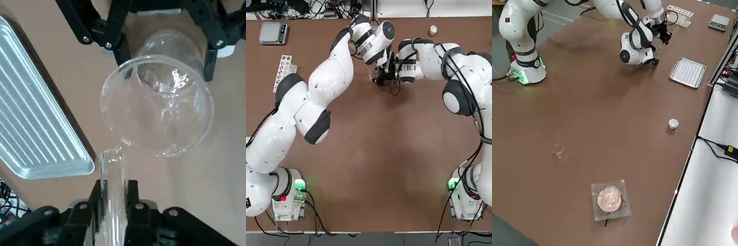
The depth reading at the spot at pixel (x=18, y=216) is fifty-six centimetres.
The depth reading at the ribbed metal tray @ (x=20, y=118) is thirty-two centimetres.
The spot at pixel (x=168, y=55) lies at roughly twenty centimetres from the camera.
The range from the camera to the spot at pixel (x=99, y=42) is seventeen centimetres.
